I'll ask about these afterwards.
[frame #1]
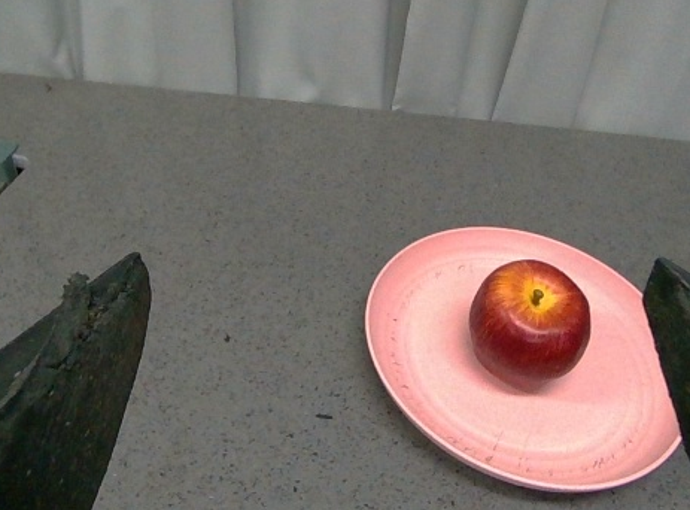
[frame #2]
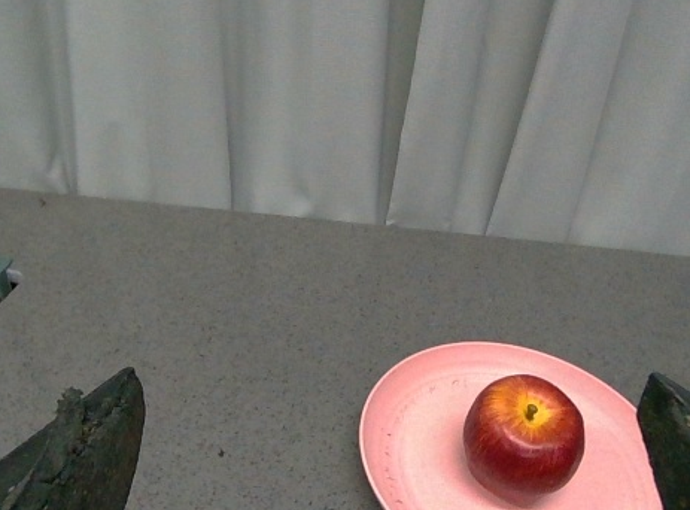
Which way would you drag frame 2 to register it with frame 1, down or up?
Up
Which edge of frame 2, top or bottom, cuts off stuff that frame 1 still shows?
Bottom
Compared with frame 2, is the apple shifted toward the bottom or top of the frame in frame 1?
Top
